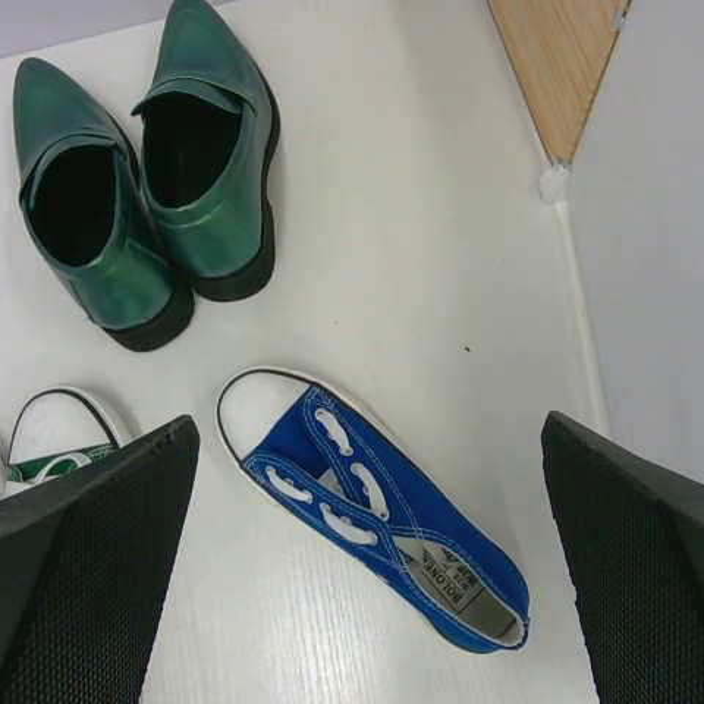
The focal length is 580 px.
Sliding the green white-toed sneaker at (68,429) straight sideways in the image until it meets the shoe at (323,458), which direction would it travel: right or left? Right
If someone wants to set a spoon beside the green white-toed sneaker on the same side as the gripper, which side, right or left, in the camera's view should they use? Right
